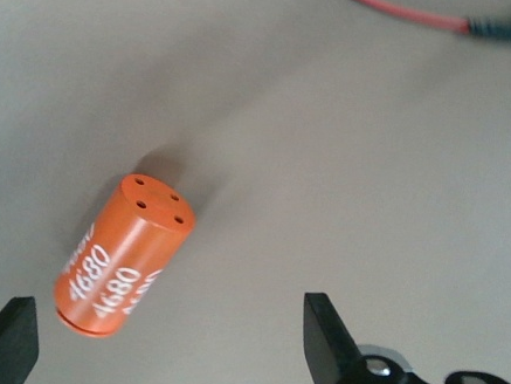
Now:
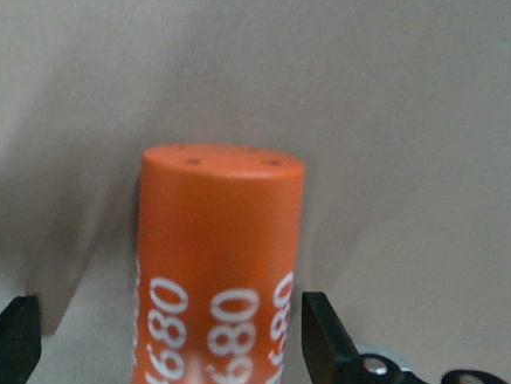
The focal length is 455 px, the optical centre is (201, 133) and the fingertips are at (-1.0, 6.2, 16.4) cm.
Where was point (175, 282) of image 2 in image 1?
[106, 253]
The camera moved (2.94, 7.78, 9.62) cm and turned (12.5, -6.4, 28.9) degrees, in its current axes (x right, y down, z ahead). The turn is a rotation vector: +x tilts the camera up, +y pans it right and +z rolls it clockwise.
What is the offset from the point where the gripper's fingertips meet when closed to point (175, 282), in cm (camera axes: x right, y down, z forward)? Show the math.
In image 1: (106, 253)
Lens distortion: small
Without the rotation = (106, 253) rotated by (-12.5, 6.4, -28.9) degrees = (251, 384)
Parallax in y = 384 - 282 = 102 px
Pixels from centre = 384 - 133 = 251 px
Depth = (focal length × move down - pixels from centre × move ahead) / parallax = (455 × 7.78 - 251 × 9.62) / 102 = (3539.9 - 2414.62) / 102 = 1125.28 / 102 = 11.0 cm
Right of the camera = (x - centre x) × depth / focal length = (175 - 201) × 11.0 / 455 = -0.6 cm
Down from the camera = (y - centre y) × depth / focal length = (282 - 133) × 11.0 / 455 = 3.6 cm
Offset = (right, down, depth) - fingertips = (-0.6, 3.6, 11.0) - (-1.0, 6.2, 16.4) = (0.4, -2.6, -5.4) cm
Would the fingertips close on that exact spot? no
